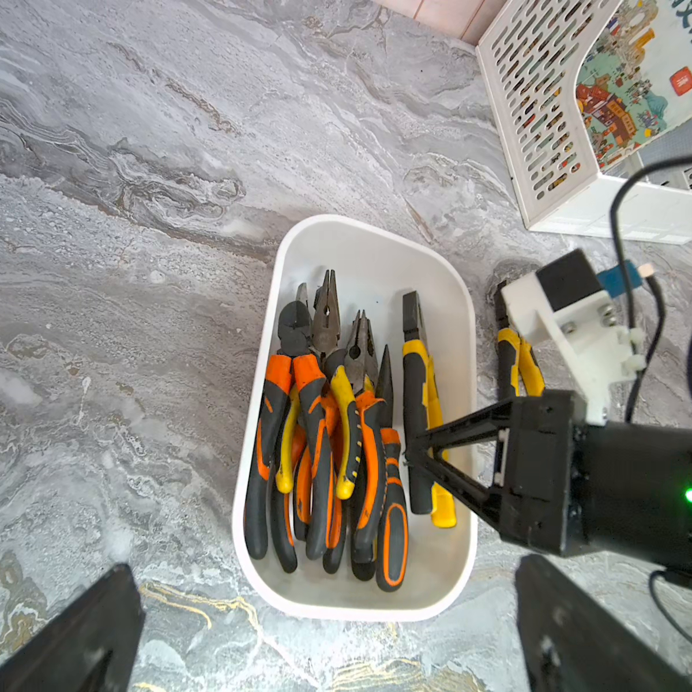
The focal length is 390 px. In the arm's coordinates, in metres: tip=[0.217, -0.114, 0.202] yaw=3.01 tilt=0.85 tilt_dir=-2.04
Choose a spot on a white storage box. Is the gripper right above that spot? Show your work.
White storage box: at (381, 265)
Spot straight below the gripper: (243, 528)
Offset right in the picture ≈ 0.101 m
Offset up in the picture ≈ 0.178 m
Picture right, in the arm's axes = (cos(yaw), sin(yaw)) = (cos(3.01), sin(3.01)) = (-0.991, 0.131)
Picture up, in the arm's axes = (-sin(yaw), cos(yaw)) = (-0.131, -0.991)
Move = offset right * picture right + offset up * picture up = 0.101 * (-0.991, 0.131) + 0.178 * (-0.131, -0.991) = (-0.123, -0.163) m
Goal = tip + move = (0.217, -0.114) + (-0.123, -0.163) = (0.094, -0.277) m
Distance to move = sqrt((-0.123)^2 + (-0.163)^2) = 0.204 m
Lined up (within 0.02 m)? 0.204 >= 0.02, so no
